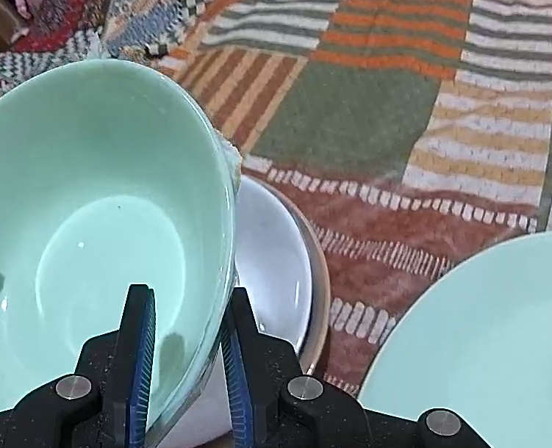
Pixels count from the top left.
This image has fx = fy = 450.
Prompt: I wonder if the spot at (458, 20) is further away from the camera than the white bowl near (271, 263). Write 1 for yes and 0 for no.
Response: 1

Prompt: I wonder if the spot at (65, 430) is further away from the camera than the spot at (256, 164). Write 1 for yes and 0 for no.
Response: 0

Prompt: I wonder if the spot at (62, 236) is further away from the camera than the spot at (543, 147). Write 1 for yes and 0 for no.
Response: 0

Prompt: From the camera, how far is the spot at (14, 117), in cm? Spell it out.
Response: fifteen centimetres

